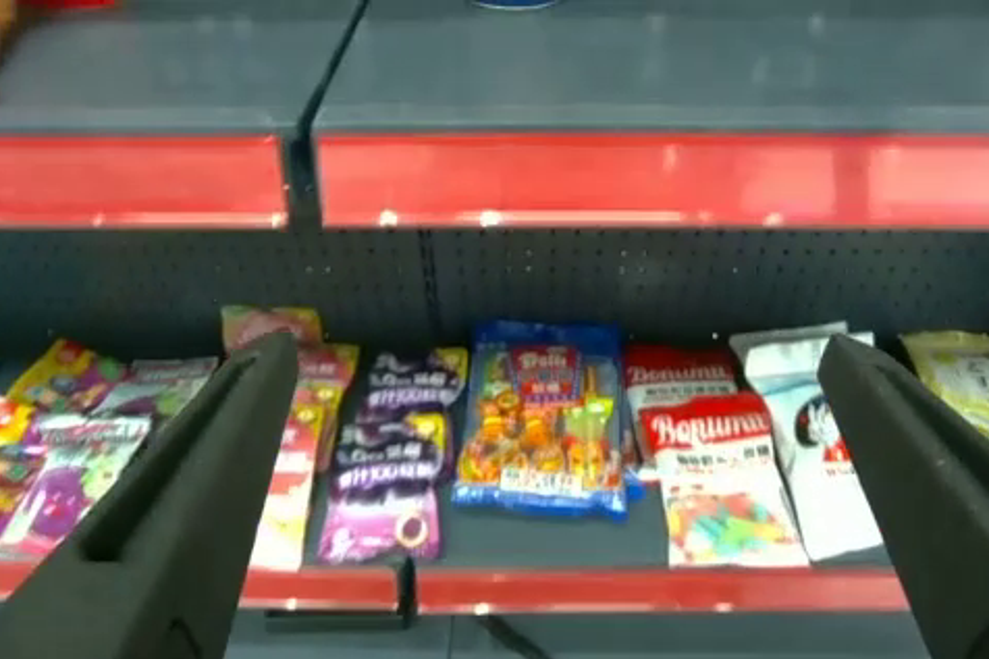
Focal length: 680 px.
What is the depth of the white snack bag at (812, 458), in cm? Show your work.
Actual size ~ 21.0 cm
Opposite edges: (781, 342), (838, 553)
Size in the image = sqrt((838 - 781)**2 + (553 - 342)**2) = 219 px
Distance = focal length * actual size / size in the image = 680 * 21.0 / 219 = 65.2 cm
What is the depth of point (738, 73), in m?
0.336
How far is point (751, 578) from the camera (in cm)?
59.6
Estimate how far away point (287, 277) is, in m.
0.725
